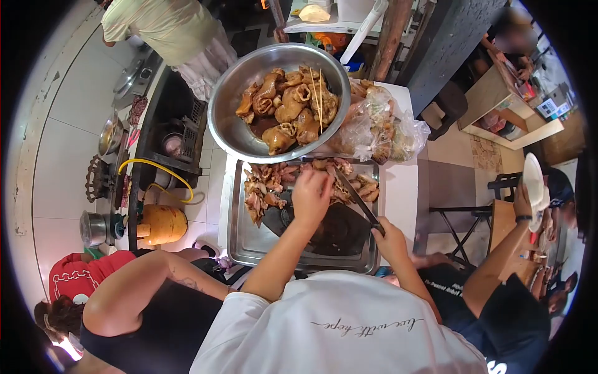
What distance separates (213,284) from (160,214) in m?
1.01

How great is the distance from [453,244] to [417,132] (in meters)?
1.19

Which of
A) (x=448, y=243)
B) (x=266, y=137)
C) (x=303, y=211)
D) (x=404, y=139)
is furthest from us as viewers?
(x=448, y=243)

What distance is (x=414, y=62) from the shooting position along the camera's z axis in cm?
47.2

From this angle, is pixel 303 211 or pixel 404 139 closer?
pixel 303 211

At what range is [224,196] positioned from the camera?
1.870 ft

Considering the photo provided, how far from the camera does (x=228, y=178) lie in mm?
576

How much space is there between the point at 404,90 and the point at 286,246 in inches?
24.74

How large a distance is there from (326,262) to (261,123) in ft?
1.54

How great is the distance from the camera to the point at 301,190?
0.37 m

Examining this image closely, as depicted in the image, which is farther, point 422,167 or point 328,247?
point 422,167

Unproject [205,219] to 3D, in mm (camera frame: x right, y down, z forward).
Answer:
(-746, 195, 1391)

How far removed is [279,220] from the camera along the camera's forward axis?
529mm

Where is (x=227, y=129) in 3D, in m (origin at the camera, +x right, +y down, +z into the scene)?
(-0.220, -0.203, 0.539)

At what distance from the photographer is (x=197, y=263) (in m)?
0.53

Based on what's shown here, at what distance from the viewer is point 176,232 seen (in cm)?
122.7

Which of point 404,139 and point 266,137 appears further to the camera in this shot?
point 266,137

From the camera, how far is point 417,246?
45.35 inches

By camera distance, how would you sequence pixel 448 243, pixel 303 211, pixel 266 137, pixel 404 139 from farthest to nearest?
pixel 448 243 > pixel 266 137 > pixel 404 139 > pixel 303 211

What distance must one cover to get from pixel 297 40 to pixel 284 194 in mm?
1353

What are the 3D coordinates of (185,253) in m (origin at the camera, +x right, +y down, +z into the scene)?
(-0.927, 0.480, 1.313)

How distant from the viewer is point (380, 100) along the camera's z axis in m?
0.45

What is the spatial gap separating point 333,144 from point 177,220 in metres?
1.29
